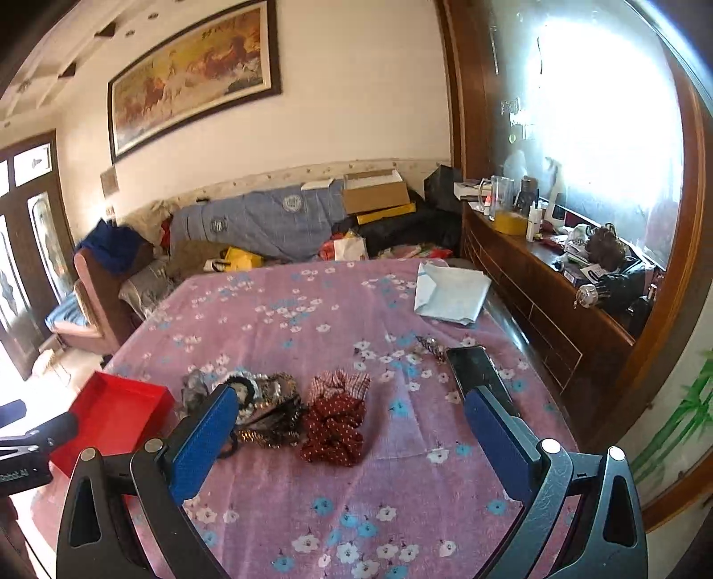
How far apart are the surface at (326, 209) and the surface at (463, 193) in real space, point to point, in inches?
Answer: 33.8 inches.
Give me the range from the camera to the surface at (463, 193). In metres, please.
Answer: 1.066 metres.
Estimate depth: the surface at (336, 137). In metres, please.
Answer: 1.618 metres.
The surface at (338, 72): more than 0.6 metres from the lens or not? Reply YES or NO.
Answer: YES.
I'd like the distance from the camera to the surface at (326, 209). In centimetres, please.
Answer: 161.6 centimetres.
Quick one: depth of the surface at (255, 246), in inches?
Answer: 66.7 inches.
